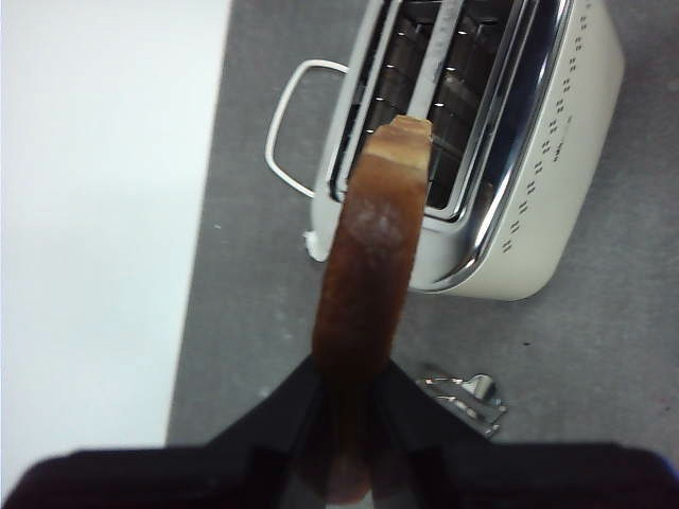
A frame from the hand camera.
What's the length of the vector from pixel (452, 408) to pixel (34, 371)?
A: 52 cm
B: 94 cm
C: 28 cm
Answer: A
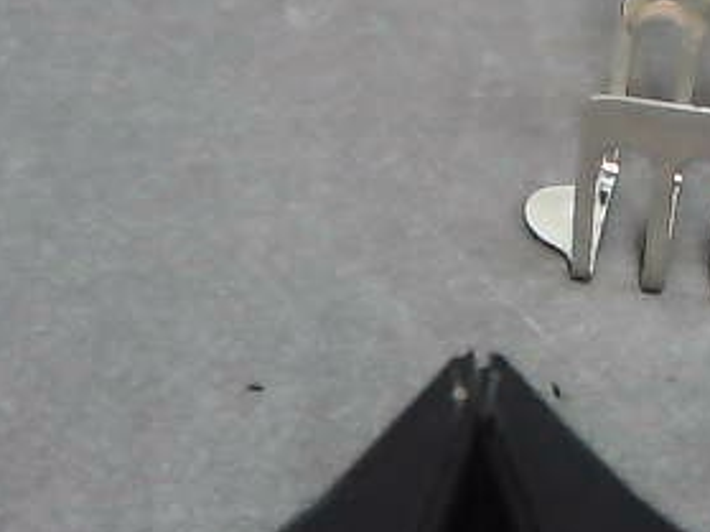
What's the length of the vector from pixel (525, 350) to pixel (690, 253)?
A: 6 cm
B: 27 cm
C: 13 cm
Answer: A
